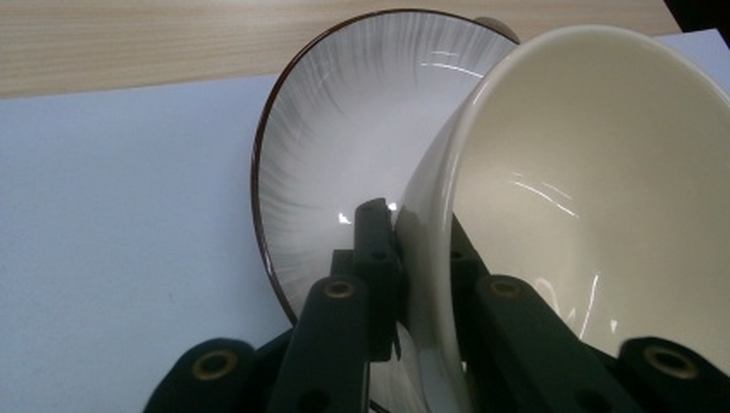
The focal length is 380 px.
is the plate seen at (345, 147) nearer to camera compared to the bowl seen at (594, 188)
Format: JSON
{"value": false}
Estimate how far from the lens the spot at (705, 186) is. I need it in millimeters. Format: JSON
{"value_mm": 98}
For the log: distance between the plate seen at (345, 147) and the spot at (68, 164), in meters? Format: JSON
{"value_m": 0.101}
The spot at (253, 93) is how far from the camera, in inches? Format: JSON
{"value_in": 6.3}
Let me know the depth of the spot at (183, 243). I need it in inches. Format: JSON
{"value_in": 5.3}
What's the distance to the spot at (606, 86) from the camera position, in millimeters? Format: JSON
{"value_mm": 97}
